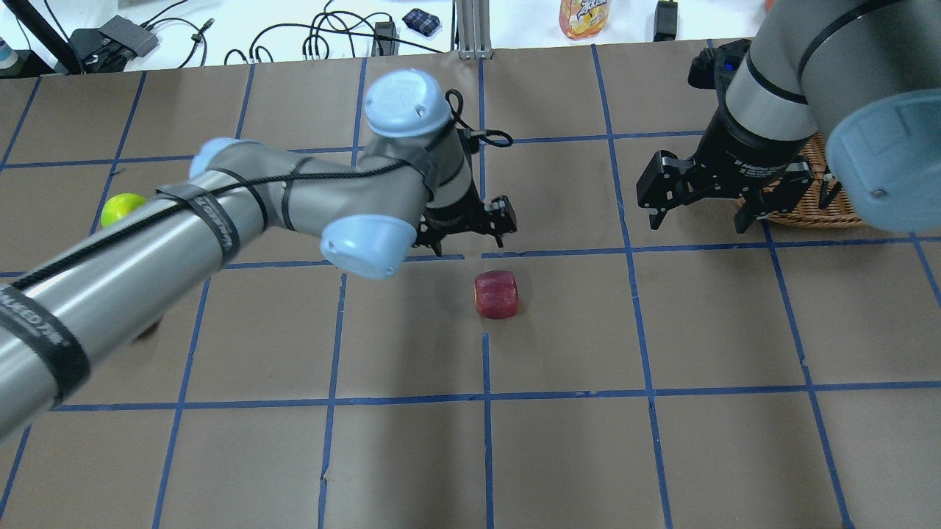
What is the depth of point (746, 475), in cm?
72.2
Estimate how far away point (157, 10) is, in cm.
130.2
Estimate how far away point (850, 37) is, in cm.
28.1
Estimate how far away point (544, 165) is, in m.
0.951
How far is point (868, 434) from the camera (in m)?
0.738
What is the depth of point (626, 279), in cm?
85.3
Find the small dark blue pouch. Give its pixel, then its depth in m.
(426, 23), 1.204 m
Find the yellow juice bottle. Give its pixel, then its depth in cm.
(578, 19), 113.9 cm
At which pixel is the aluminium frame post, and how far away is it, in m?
(472, 17), 0.972 m
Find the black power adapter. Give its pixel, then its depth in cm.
(665, 13), 118.2 cm
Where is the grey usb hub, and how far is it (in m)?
(134, 37), 1.226 m
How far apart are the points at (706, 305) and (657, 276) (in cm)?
8.6
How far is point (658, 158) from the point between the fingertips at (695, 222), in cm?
11.8
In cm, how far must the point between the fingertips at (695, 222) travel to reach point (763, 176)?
13.4
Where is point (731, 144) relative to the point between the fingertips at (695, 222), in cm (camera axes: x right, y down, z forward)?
-3.4, -5.1, -14.7
